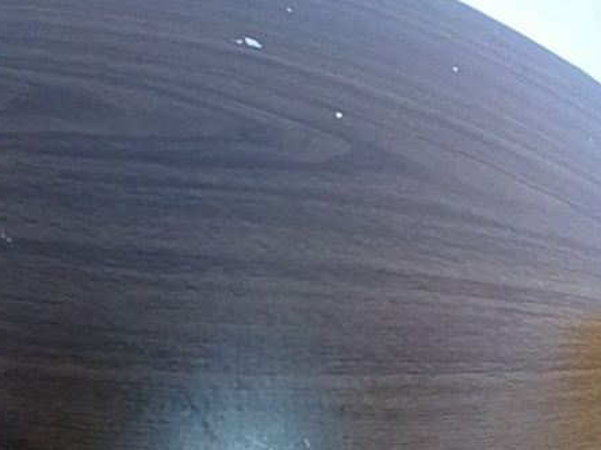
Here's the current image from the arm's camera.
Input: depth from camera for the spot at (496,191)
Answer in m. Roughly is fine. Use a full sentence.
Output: The spot at (496,191) has a depth from the camera of 0.21 meters.
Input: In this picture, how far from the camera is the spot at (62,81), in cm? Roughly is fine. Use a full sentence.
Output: The spot at (62,81) appears at a camera distance of 15 centimeters.
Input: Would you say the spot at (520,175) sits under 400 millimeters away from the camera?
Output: yes
